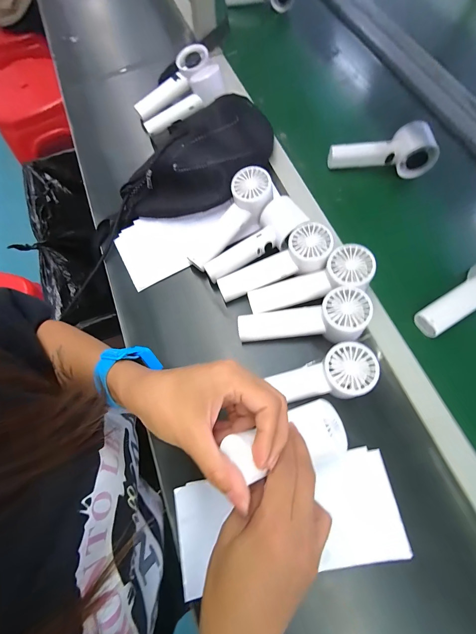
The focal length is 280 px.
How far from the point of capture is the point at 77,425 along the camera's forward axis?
20.9 centimetres

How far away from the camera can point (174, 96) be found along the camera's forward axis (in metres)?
0.51

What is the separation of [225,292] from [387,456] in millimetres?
282

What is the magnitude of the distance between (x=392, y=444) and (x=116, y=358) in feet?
1.07

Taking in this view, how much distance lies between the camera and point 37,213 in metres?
0.63

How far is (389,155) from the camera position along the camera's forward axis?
17.41 inches

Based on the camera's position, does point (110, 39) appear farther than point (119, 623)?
Yes

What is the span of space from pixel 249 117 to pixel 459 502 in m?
0.58

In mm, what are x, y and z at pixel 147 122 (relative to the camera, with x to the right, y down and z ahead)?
(-160, -345, 502)

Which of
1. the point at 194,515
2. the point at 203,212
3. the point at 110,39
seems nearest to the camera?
the point at 194,515

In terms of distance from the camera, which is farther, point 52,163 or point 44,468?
point 52,163

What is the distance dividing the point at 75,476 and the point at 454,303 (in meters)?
0.43

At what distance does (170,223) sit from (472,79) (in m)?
1.01

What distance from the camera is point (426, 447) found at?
0.32 metres

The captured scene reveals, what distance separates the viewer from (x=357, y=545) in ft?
0.94

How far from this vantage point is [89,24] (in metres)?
0.70

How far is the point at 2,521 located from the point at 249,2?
3.223 ft

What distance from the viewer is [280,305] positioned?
0.36 meters

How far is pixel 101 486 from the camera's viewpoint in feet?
0.68

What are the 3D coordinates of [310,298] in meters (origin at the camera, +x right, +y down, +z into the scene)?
(0.091, -0.023, 0.356)

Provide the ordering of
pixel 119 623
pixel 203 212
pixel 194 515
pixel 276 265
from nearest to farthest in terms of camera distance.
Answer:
pixel 119 623 < pixel 194 515 < pixel 276 265 < pixel 203 212

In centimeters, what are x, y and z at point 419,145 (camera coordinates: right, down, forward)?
(26.9, -25.4, 42.0)

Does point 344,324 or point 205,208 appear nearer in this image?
point 344,324
